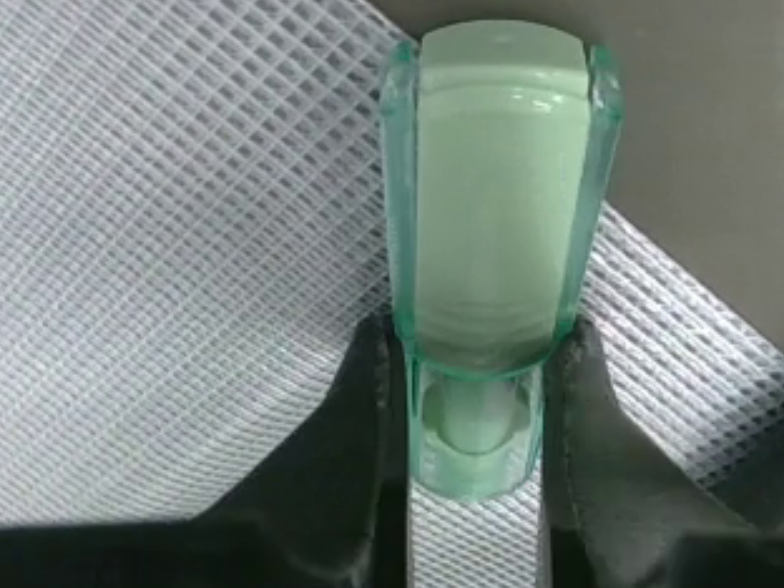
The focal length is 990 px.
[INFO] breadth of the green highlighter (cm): 2.6
